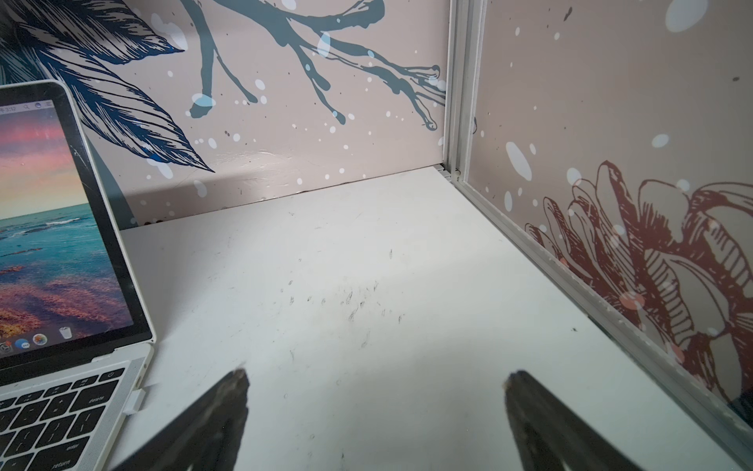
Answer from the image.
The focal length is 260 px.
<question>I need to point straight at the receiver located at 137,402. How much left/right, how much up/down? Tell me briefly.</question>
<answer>Shift 0.187 m left and 0.112 m down.</answer>
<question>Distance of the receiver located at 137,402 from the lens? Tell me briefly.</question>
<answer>It's 0.204 m away.</answer>
